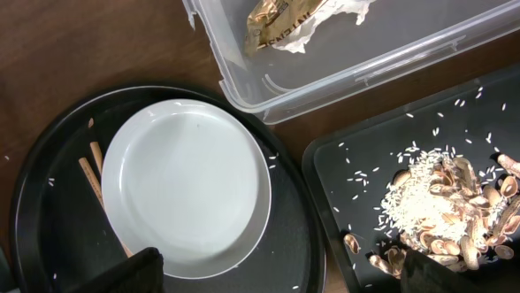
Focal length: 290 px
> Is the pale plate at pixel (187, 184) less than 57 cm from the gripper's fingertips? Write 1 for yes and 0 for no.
1
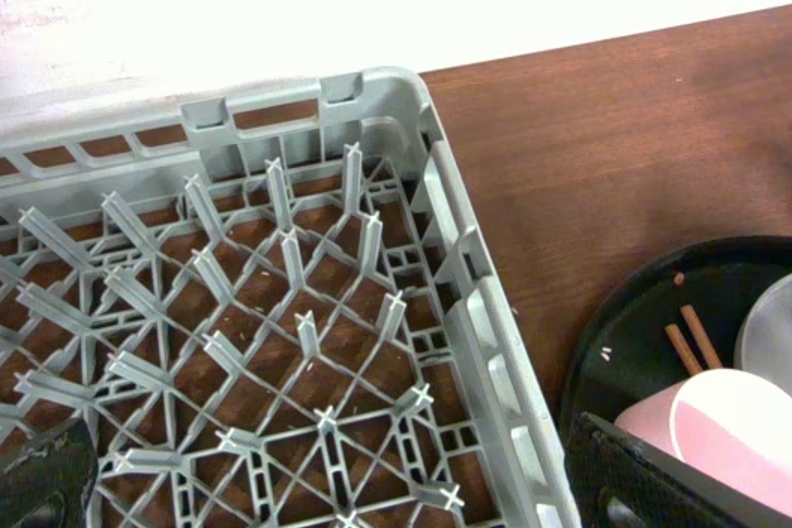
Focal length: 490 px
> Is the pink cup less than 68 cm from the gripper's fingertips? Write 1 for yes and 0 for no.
1
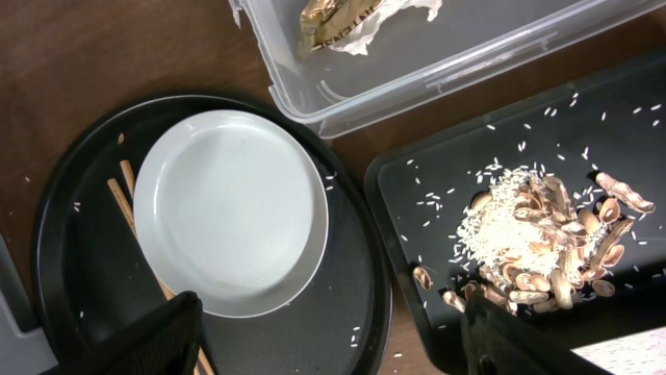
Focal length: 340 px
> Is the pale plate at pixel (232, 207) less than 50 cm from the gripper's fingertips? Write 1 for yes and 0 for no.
1
